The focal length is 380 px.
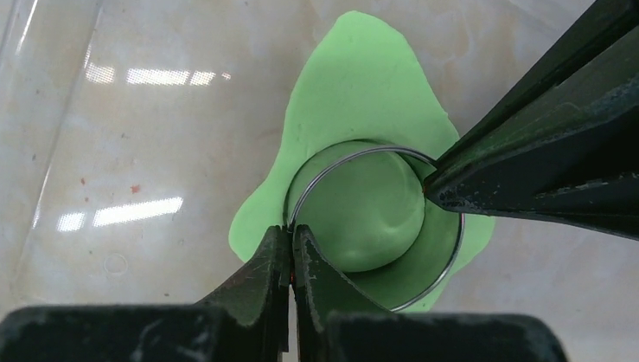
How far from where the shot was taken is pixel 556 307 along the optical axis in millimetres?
213

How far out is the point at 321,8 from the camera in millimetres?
155

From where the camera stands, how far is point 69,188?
15.4 centimetres

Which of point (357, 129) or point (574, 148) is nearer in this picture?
point (574, 148)

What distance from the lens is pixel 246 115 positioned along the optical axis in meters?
0.160

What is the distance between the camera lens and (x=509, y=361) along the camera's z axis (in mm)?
32

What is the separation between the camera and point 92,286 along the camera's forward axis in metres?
0.165

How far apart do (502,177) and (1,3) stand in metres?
0.188

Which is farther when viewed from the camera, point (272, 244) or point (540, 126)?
point (272, 244)

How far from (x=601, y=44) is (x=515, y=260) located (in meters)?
0.132

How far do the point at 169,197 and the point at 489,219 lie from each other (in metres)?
0.153

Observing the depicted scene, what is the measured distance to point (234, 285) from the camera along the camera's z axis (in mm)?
86

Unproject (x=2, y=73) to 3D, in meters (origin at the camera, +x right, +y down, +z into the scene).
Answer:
(-0.125, -0.042, 0.140)

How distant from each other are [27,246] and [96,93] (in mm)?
75

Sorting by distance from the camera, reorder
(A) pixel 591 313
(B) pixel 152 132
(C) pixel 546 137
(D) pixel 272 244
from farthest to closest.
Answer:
(A) pixel 591 313 → (B) pixel 152 132 → (D) pixel 272 244 → (C) pixel 546 137

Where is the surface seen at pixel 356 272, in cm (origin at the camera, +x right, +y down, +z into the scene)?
(1.7, 4.2, 17.5)

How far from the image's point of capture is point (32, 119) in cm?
14.5

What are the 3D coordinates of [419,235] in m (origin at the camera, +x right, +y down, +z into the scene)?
(0.046, 0.025, 0.173)

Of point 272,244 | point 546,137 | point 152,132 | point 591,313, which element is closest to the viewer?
point 546,137

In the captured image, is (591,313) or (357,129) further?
(591,313)

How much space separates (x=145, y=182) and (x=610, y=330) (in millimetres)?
268

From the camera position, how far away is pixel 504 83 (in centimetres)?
17.7

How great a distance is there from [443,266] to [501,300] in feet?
0.225
